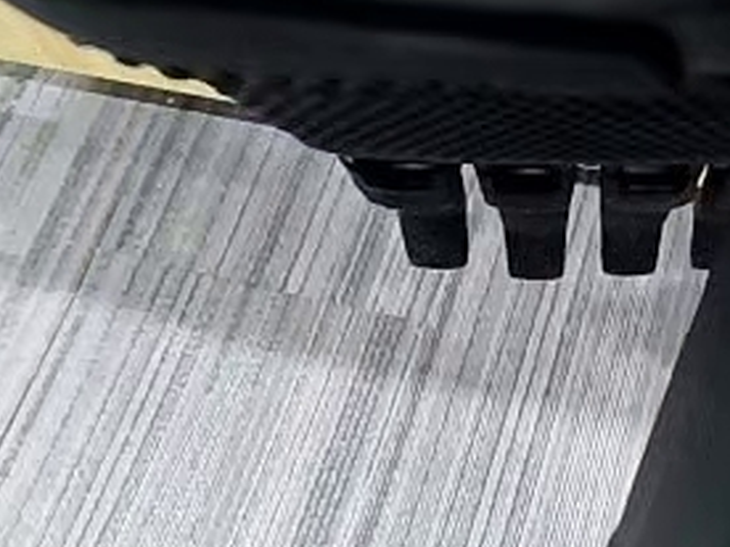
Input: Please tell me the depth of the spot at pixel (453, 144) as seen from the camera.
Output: 8.6 centimeters
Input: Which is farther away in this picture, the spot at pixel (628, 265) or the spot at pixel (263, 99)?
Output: The spot at pixel (628, 265)
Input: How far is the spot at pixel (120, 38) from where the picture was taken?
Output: 7.1 centimeters
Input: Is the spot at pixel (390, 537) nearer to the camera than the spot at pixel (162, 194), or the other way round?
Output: The spot at pixel (390, 537)
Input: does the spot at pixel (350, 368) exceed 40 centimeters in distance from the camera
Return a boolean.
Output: True
